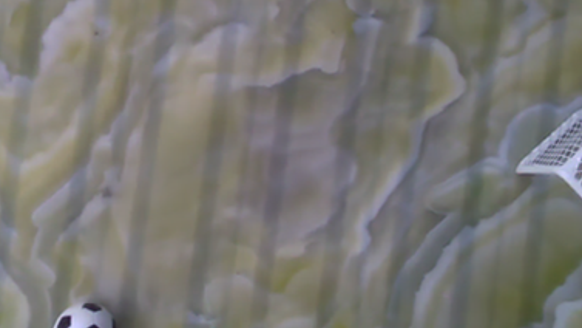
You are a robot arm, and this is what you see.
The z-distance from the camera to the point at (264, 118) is 16.7 inches.
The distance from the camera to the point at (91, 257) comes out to 16.4 inches.
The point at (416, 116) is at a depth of 16.9 inches.
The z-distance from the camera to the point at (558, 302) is 17.0 inches.
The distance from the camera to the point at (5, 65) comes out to 16.4 inches.
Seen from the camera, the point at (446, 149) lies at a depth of 16.9 inches.
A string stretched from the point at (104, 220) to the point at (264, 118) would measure 4.5 inches.
